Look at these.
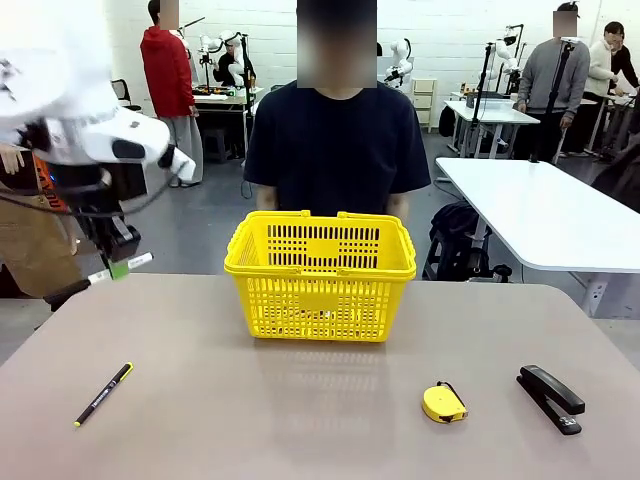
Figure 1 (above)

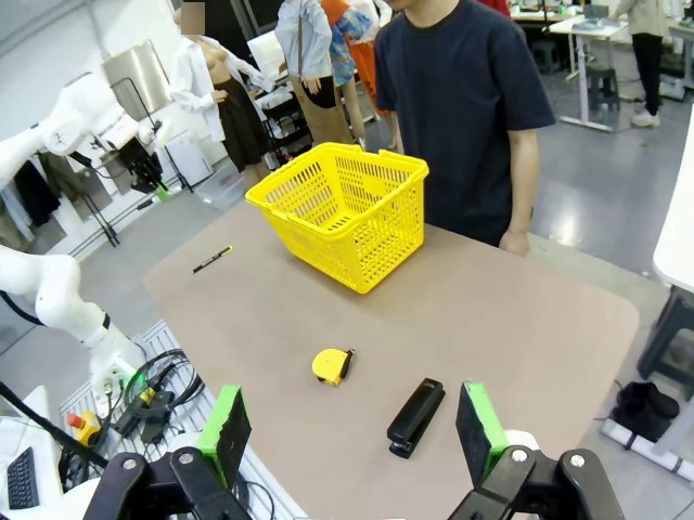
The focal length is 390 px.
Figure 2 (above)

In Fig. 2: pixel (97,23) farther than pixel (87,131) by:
2.37 m
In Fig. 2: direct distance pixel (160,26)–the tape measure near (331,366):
4.55 m
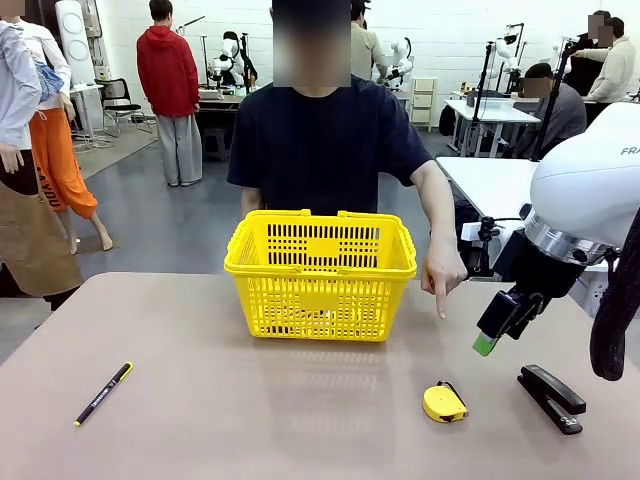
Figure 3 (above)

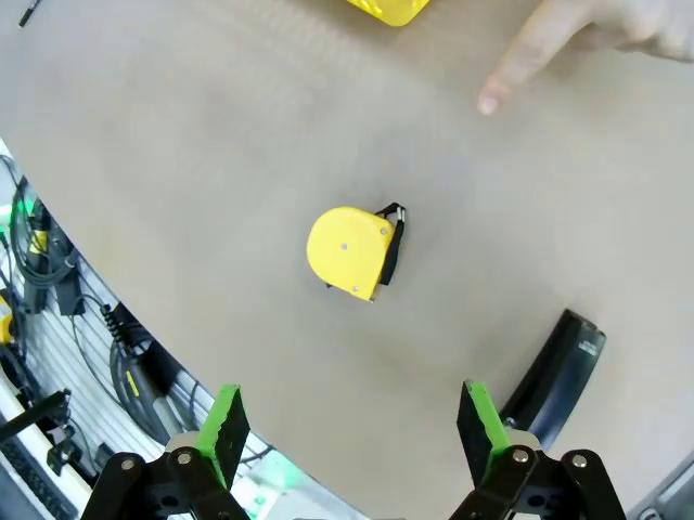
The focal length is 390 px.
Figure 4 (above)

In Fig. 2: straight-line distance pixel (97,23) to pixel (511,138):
4.44 m
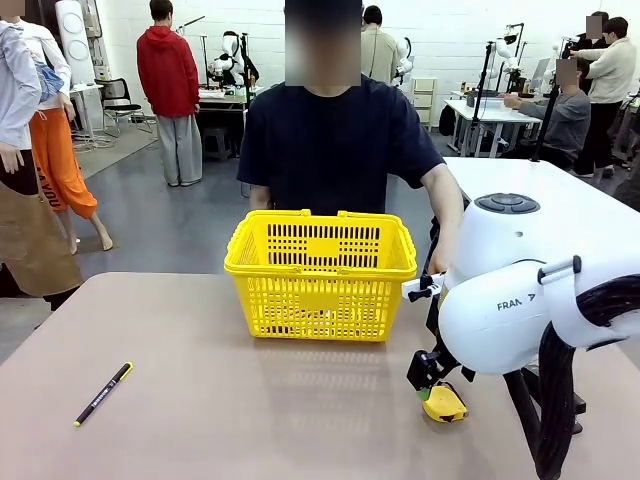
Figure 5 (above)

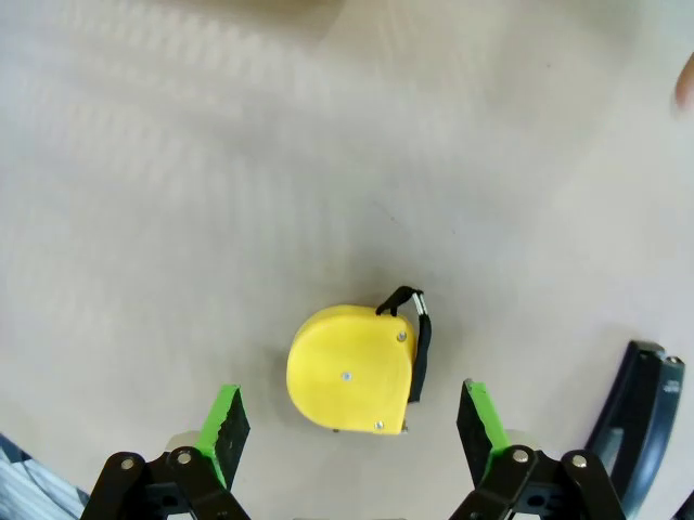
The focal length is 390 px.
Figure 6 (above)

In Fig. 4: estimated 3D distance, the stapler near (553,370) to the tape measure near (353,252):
0.17 m
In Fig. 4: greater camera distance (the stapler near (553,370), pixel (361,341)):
Pixel (361,341)
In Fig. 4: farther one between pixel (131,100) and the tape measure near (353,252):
Pixel (131,100)
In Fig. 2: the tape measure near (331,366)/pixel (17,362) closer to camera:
The tape measure near (331,366)
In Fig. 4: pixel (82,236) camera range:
0.35 m
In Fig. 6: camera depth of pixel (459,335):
0.19 m
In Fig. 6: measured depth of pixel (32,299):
0.18 m
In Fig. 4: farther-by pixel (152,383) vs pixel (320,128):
0.20 m
